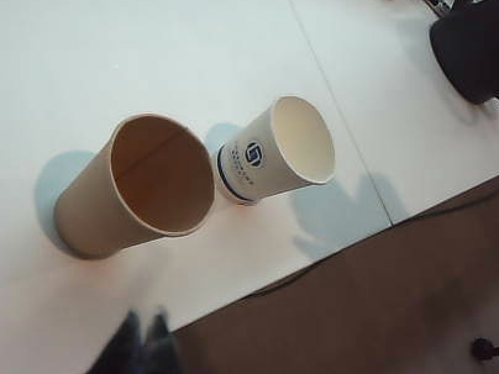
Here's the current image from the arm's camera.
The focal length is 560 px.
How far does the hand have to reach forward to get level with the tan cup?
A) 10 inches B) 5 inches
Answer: A) 10 inches
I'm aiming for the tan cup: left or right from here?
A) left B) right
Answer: A) left
